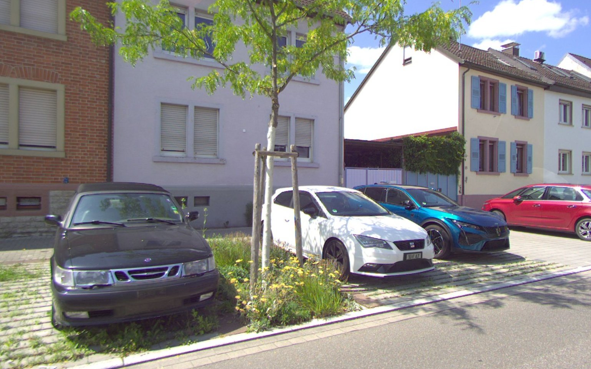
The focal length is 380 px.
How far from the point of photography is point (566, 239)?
416 inches

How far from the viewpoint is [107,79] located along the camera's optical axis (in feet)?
33.4

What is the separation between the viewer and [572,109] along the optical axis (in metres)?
23.1

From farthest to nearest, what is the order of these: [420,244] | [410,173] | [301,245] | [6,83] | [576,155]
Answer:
[576,155] → [410,173] → [6,83] → [301,245] → [420,244]

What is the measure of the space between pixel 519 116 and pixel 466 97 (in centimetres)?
449

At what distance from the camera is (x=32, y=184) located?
9459mm

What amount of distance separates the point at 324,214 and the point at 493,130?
16332 mm

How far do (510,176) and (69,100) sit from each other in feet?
66.2

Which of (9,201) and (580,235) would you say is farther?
(580,235)

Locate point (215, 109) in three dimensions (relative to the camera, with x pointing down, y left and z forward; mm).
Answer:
(-2274, 2515, 11976)

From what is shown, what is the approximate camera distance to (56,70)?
9.72 meters

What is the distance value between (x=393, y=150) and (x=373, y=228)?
11148 millimetres

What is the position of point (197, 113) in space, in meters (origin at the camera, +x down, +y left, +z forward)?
(-2.12, 3.02, 11.75)

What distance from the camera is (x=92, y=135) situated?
33.2 feet

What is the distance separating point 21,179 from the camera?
369 inches

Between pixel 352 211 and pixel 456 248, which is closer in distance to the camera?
pixel 352 211

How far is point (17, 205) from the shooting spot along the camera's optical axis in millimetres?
9403

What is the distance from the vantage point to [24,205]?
31.0 feet

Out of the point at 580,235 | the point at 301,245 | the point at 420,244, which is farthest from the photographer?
the point at 580,235

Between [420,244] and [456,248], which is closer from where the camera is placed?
[420,244]

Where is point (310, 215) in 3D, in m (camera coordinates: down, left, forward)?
(0.53, -0.26, 6.72)

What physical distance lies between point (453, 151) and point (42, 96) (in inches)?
624

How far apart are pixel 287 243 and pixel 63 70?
7.51 m
